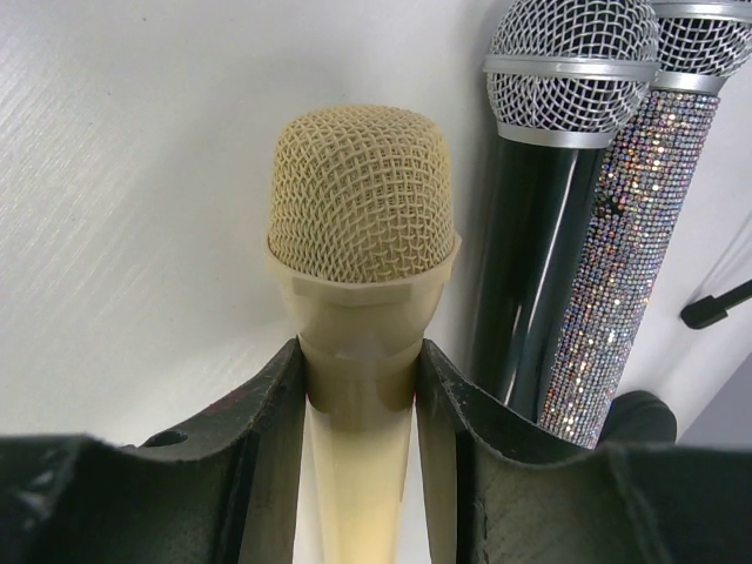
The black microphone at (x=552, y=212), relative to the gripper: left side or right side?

right

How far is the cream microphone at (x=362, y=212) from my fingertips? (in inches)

2.4 inches

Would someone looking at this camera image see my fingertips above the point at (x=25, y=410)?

yes

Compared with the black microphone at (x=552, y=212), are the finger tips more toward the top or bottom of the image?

bottom

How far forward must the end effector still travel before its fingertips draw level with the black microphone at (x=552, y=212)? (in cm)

3.5 centimeters

